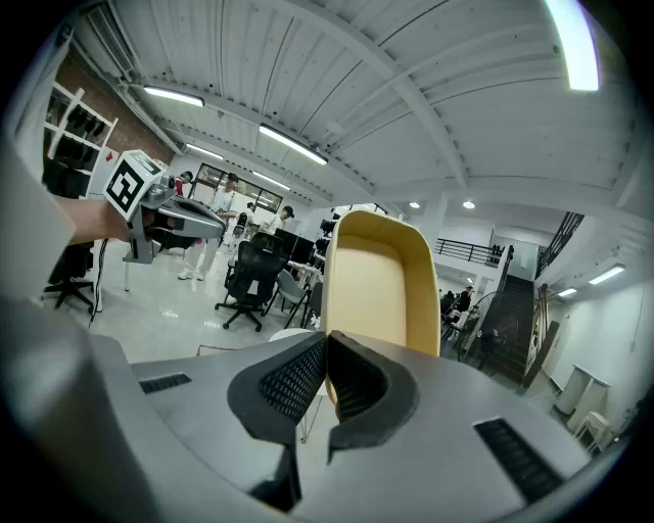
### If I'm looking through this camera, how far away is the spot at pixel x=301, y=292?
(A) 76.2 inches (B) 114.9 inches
(A)

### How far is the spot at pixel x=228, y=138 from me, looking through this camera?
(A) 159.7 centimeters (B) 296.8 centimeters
(B)

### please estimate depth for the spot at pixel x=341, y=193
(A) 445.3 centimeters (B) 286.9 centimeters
(A)

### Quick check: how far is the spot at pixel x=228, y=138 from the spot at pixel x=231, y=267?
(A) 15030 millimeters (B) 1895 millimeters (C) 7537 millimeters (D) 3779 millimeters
(D)

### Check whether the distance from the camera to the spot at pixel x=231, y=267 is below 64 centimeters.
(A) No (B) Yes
(A)

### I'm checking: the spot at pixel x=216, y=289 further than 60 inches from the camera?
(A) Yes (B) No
(A)

